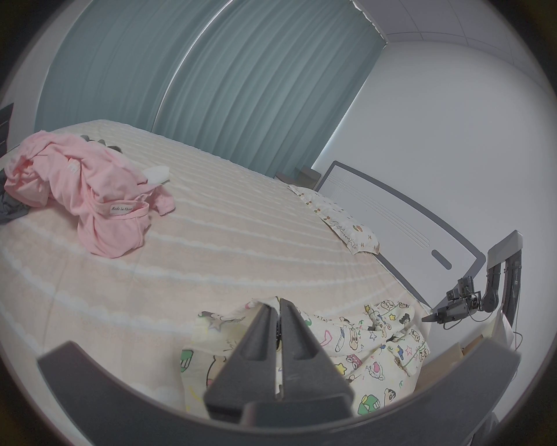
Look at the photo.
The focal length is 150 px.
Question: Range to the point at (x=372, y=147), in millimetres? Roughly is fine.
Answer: I'd estimate 1118 millimetres.

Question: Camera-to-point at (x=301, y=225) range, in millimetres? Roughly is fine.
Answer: Somewhere near 646 millimetres.

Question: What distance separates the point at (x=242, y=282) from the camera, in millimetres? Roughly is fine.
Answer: The depth is 246 millimetres.

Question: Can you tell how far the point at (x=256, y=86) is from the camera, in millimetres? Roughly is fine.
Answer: It's 1021 millimetres away.

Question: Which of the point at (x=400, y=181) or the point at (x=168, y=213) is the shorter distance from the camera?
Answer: Pretty sure it's the point at (x=168, y=213).

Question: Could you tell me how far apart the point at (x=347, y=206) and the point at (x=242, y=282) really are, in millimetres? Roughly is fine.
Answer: Roughly 1187 millimetres.

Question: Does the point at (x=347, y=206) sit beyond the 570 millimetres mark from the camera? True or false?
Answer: True.

